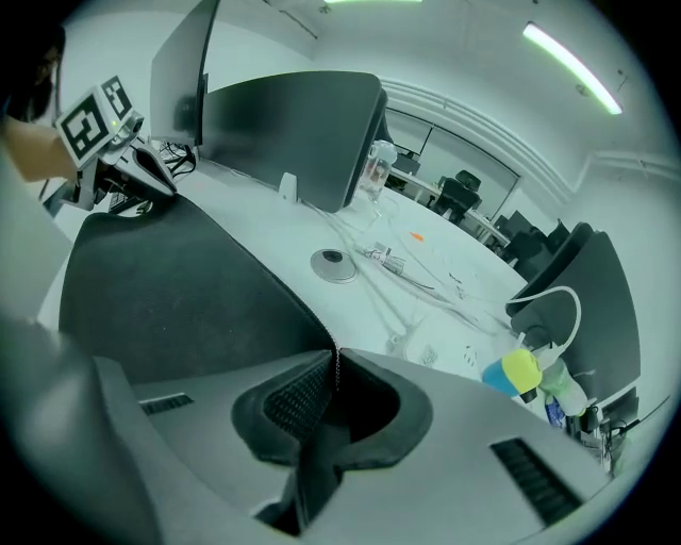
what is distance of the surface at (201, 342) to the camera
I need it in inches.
The depth is 4.3in.
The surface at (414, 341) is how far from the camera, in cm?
I'd estimate 12.8cm.
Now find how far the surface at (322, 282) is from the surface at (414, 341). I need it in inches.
My estimate is 4.5in.
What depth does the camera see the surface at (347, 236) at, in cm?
The depth is 27.3cm.
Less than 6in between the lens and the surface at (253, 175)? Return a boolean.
False
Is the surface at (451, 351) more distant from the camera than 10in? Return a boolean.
False
